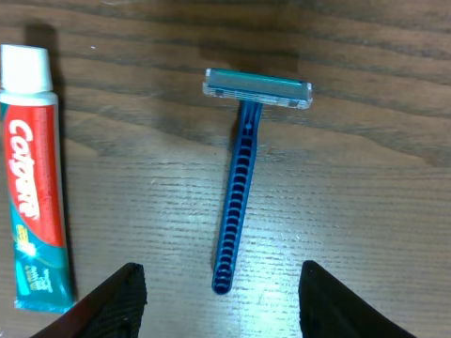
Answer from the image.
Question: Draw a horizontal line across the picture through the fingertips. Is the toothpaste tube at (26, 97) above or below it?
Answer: Above

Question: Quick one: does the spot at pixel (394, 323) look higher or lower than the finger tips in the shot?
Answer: Lower

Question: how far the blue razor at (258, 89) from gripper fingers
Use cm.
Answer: 7.3 cm

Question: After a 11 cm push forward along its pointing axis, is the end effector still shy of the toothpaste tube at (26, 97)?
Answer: No

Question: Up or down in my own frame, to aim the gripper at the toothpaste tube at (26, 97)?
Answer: Up

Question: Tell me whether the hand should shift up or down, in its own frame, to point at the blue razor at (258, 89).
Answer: Up

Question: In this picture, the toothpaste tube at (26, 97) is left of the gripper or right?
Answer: Left

